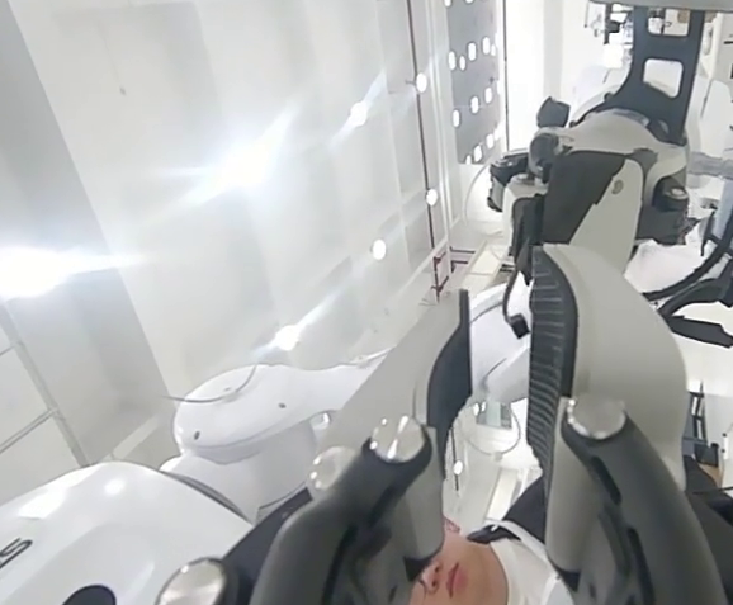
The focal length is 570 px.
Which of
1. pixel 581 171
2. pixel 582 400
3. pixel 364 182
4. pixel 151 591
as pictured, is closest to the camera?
pixel 582 400

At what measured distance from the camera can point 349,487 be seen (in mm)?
86

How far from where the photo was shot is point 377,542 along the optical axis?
0.266ft

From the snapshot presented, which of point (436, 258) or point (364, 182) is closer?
point (364, 182)

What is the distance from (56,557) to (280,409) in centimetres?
18.6

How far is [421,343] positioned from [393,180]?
6.28 meters

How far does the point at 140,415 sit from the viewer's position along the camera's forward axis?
471.0cm

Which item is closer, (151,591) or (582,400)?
(582,400)

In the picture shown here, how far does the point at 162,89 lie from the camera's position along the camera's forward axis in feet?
14.18

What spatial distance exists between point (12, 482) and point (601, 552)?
470.4 centimetres

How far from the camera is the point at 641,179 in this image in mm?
214

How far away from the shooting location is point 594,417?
0.08 metres

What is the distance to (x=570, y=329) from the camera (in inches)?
3.75

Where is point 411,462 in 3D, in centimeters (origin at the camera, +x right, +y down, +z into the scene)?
(0.8, 2.4, 8.6)

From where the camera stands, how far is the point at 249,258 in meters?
5.08

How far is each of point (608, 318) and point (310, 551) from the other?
5.8 cm

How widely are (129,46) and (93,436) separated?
104.45 inches

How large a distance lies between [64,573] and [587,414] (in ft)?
1.17

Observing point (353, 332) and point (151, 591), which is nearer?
point (151, 591)

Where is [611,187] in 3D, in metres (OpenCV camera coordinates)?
(0.101, -0.047, 0.214)

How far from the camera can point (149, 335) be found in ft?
14.69

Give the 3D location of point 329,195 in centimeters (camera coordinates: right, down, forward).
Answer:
(-28.3, -102.9, 562.1)

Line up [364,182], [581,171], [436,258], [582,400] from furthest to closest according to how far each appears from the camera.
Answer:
1. [436,258]
2. [364,182]
3. [581,171]
4. [582,400]
